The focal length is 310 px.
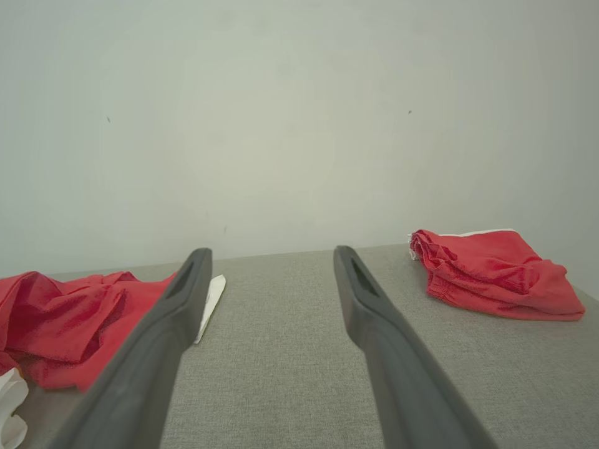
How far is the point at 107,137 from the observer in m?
0.592

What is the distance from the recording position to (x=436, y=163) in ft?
2.038

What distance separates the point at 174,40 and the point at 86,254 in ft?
1.576

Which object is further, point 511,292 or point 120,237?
point 120,237

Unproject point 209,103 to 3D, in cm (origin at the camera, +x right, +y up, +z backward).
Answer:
(-16.8, 22.7, -58.1)

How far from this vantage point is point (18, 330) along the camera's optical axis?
246mm

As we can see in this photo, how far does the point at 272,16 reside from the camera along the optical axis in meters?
0.548

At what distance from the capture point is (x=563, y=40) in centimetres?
56.8

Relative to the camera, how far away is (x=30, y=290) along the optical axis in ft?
0.833

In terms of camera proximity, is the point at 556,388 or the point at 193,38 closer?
the point at 556,388

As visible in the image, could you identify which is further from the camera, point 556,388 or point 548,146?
point 548,146

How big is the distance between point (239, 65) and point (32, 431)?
22.93 inches

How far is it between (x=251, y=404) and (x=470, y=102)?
24.59 inches

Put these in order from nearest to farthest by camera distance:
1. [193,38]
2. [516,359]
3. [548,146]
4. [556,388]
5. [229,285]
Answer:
[556,388] → [516,359] → [229,285] → [193,38] → [548,146]

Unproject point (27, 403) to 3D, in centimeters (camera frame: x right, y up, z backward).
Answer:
(-23.5, -15.4, -23.3)

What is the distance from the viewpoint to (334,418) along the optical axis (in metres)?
0.219

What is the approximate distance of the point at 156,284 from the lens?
1.178 feet

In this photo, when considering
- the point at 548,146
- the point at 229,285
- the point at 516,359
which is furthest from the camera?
the point at 548,146

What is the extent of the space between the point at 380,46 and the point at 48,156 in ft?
2.220

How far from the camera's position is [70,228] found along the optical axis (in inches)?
25.20

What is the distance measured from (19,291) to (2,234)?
0.580 m

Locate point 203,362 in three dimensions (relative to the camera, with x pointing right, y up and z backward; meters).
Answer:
(-0.090, -0.128, -0.271)

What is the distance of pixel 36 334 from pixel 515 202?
795 mm
